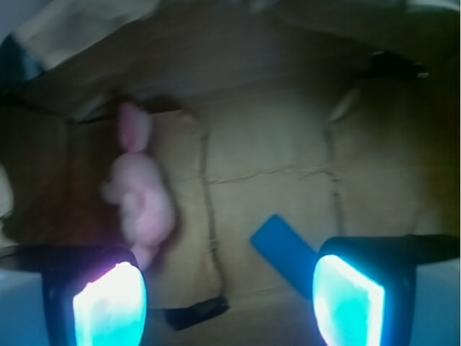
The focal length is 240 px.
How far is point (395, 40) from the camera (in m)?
0.119
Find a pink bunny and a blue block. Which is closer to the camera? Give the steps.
Pink bunny: pixel (137, 189), depth ≈ 15.0 cm
Blue block: pixel (285, 250), depth ≈ 17.6 cm
Depths: 15.0 < 17.6
Closer to the camera: pink bunny
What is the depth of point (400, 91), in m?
0.169
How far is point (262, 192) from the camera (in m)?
0.189
